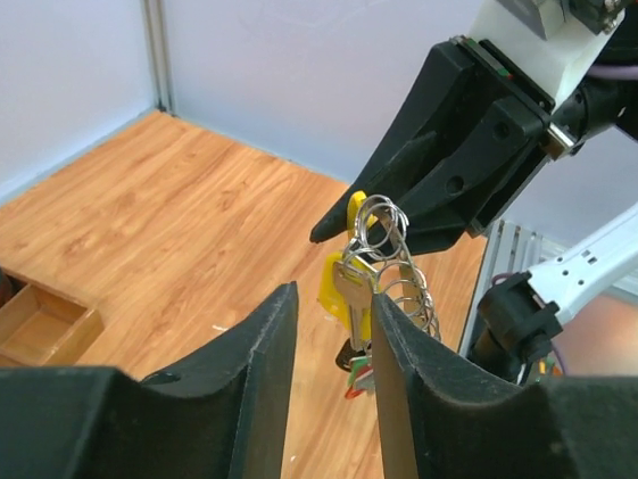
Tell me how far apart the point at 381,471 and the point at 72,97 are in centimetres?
85.2

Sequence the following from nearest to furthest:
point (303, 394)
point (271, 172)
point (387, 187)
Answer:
point (387, 187) → point (303, 394) → point (271, 172)

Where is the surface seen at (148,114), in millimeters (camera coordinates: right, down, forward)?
(-349, -256, 918)

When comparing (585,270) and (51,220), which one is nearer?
(585,270)

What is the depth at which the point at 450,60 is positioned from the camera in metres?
0.200

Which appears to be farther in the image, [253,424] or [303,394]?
[303,394]

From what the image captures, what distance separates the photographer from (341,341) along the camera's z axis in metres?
0.591

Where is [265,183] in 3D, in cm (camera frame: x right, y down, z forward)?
(-9.6, -10.0, 80.6)

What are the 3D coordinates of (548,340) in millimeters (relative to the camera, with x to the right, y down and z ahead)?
(253, 112, 477)

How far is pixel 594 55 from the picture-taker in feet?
0.597

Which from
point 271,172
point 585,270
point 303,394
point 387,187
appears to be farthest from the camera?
point 271,172

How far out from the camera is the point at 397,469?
2.79 inches

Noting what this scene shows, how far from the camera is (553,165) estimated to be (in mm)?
723

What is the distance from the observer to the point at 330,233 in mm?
246

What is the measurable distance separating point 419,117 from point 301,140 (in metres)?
0.693

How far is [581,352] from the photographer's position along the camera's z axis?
2.051ft

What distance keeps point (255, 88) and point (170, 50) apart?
0.195 meters

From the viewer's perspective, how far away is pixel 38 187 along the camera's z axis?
729mm

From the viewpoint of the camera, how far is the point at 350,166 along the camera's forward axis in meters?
0.884

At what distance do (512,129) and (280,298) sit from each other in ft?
0.419

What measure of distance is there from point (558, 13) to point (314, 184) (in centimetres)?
66.1

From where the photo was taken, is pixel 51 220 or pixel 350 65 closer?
pixel 51 220

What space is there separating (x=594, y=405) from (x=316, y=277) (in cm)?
63.4
